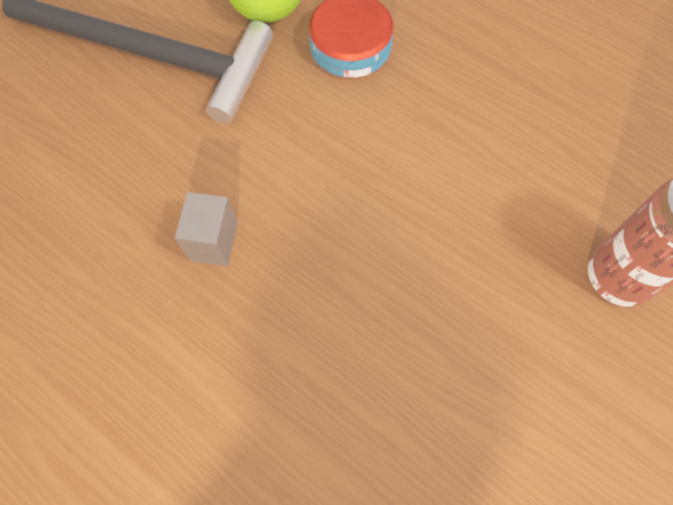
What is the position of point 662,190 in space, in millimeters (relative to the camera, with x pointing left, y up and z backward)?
(-228, 43, -423)

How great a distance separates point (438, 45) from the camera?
634 mm

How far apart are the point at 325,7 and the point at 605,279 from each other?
0.374 m

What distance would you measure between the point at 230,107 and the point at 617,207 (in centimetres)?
37.7

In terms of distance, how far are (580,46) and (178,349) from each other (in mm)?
503

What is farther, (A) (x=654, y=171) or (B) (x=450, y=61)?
(B) (x=450, y=61)

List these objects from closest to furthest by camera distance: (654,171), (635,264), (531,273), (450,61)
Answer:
(635,264)
(531,273)
(654,171)
(450,61)

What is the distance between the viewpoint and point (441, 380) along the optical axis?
50.5cm

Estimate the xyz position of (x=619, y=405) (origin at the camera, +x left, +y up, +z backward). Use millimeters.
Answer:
(-232, -125, -495)

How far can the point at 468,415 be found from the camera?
1.622ft

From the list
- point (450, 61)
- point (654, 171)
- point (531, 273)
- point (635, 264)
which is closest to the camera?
point (635, 264)

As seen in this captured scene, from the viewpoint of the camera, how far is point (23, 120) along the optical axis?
608mm

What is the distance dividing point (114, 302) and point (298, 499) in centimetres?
23.2

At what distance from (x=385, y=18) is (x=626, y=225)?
12.10 inches

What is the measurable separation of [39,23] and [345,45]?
0.326 metres

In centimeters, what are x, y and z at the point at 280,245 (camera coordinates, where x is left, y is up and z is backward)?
(5.1, 0.7, -55.3)

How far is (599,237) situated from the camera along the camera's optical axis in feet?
1.805

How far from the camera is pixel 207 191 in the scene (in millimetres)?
575

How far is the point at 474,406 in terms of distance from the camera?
497mm

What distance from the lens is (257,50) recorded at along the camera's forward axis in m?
0.608

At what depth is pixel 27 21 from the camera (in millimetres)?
640

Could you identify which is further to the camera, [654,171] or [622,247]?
[654,171]

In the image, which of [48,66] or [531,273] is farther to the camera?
[48,66]
